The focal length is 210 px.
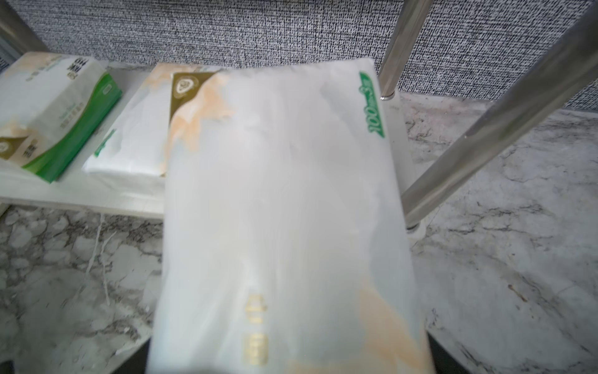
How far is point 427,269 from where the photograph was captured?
9.18 inches

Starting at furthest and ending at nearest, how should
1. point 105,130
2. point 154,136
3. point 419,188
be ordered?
point 105,130 > point 154,136 > point 419,188

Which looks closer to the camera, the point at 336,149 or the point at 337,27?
the point at 336,149

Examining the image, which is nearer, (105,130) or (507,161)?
(105,130)

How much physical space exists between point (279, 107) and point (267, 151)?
0.058ft

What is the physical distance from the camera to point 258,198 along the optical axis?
6.5 cm

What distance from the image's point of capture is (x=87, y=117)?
243mm

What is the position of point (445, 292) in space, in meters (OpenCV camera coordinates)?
(0.164, 0.110, 0.222)

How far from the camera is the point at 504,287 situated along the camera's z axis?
0.222m

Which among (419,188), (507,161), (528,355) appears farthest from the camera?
(507,161)

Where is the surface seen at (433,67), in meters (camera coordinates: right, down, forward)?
(0.243, -0.182, 0.357)

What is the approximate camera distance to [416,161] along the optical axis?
30.0cm

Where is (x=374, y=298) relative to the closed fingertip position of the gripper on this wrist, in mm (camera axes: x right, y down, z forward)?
(22, -21, -38)

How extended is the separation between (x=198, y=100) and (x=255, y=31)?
0.363 metres

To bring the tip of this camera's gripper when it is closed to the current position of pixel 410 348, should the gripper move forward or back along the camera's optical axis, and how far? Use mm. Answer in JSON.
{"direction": "back", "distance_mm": 40}

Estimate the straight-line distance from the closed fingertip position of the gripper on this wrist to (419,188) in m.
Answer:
0.116

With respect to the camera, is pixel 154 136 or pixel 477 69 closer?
pixel 154 136

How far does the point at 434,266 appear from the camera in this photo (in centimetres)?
23.4

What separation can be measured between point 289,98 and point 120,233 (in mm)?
302

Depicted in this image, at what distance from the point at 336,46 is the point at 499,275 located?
371 millimetres

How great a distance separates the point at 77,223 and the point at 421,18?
0.456 meters

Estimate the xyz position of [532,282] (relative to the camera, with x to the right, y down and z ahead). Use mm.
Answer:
(258, 101, 223)

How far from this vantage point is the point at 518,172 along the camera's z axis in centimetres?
28.5

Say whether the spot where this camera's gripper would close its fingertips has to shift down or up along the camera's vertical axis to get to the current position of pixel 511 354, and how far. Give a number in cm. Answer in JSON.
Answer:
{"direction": "down", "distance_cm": 10.1}

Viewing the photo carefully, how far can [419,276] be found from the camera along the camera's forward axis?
0.230 metres

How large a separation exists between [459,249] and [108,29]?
68.7cm

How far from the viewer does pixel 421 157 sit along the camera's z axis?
0.303m
